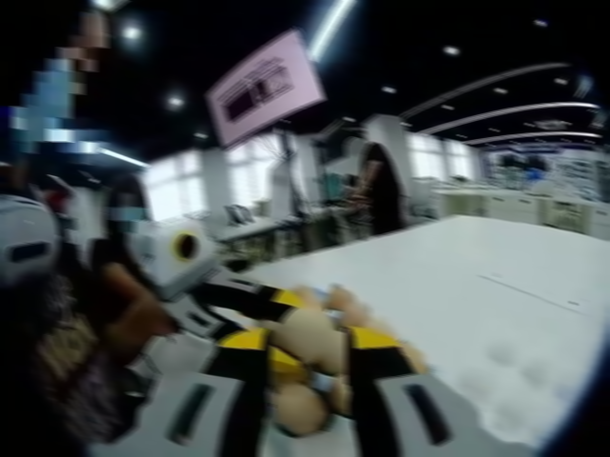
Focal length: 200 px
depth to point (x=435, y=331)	20.5 cm
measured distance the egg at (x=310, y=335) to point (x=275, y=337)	2.6 cm
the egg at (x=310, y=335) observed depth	13.5 cm
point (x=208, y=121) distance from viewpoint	312.2 cm
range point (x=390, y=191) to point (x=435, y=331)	194.7 cm
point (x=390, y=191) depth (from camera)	193.3 cm
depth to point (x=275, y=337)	13.7 cm
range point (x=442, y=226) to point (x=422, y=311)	62.1 cm
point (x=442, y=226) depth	71.1 cm
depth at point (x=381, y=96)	314.5 cm
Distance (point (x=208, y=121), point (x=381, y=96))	347.6 cm
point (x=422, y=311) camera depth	25.5 cm
